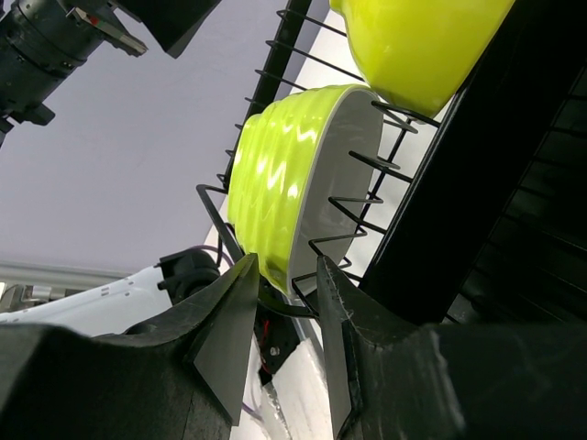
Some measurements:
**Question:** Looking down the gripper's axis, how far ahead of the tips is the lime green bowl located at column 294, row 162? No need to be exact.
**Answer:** roughly 2 cm

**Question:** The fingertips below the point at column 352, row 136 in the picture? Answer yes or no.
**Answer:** yes

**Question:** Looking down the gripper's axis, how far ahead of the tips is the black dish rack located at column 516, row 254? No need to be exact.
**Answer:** roughly 5 cm

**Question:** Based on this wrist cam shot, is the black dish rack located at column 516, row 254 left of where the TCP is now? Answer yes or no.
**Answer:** no

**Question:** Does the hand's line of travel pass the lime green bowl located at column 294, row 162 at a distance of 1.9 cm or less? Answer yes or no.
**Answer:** no

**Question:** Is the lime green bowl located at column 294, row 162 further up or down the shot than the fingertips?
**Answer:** up

